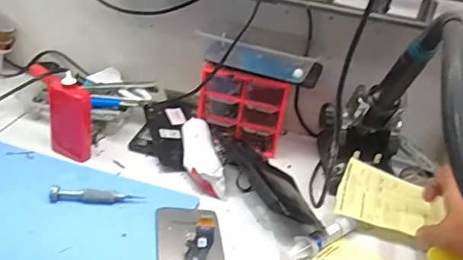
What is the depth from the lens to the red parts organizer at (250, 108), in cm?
71.5
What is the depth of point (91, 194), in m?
0.56
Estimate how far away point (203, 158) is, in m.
0.65
